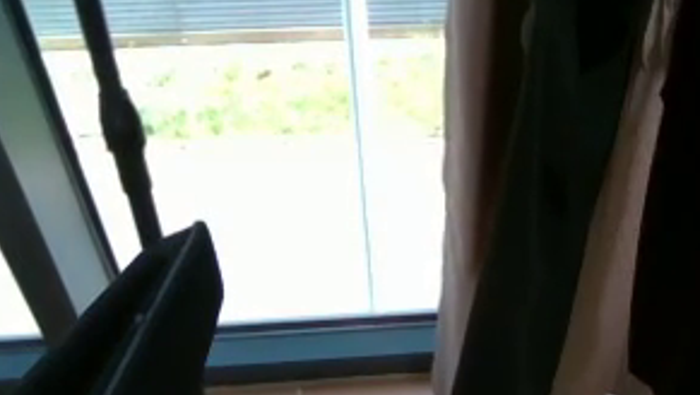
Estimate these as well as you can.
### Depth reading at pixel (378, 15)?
116.4 cm.

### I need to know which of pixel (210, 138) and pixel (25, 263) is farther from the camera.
Pixel (210, 138).

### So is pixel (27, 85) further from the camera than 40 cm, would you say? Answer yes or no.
Yes.

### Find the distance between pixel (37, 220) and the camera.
76.7 cm.

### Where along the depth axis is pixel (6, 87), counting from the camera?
74.1 cm.

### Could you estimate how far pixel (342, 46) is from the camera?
119.8 cm.

